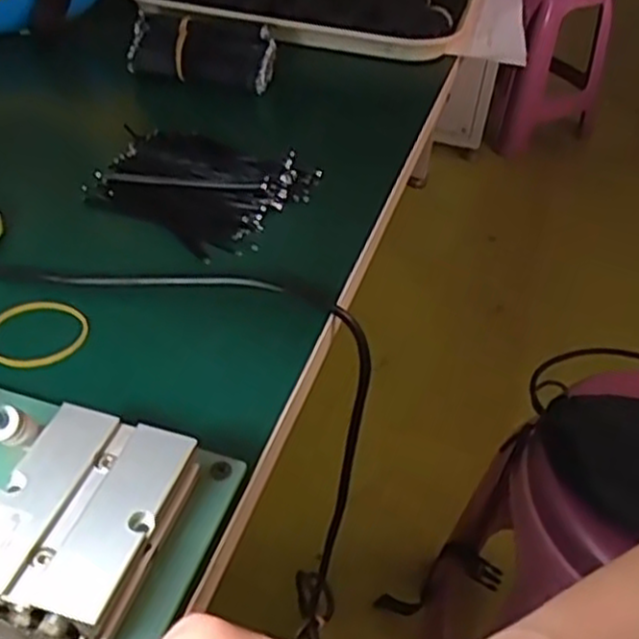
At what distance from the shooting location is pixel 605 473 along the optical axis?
0.633 meters

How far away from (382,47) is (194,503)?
0.448 m

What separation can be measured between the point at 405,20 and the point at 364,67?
1.94 inches

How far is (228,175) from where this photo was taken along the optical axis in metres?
0.451

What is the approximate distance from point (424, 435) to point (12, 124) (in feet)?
3.414

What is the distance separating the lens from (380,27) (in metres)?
0.609

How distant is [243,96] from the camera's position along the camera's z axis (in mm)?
563

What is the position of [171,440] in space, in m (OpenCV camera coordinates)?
(-0.054, 0.044, 0.278)

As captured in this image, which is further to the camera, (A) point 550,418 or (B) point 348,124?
(A) point 550,418

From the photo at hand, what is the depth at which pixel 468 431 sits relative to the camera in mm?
1453

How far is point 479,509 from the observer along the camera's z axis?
3.429 feet

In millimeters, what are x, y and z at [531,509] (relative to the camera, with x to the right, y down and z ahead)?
(194, 173, 692)

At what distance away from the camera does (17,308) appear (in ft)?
1.207

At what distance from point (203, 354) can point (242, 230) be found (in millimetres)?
102

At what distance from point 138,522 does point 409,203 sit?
1690mm

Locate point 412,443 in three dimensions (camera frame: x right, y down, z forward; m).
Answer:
(0.180, 0.239, 1.466)

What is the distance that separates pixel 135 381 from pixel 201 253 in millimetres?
100

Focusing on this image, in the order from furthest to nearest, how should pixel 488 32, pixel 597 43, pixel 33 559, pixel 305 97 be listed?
pixel 597 43 → pixel 488 32 → pixel 305 97 → pixel 33 559

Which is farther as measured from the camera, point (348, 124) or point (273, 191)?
point (348, 124)

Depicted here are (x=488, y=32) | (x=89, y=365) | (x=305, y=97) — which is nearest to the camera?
(x=89, y=365)

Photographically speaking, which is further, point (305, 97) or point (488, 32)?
point (488, 32)

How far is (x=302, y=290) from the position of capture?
38.2cm

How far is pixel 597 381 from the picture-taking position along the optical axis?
0.743 metres
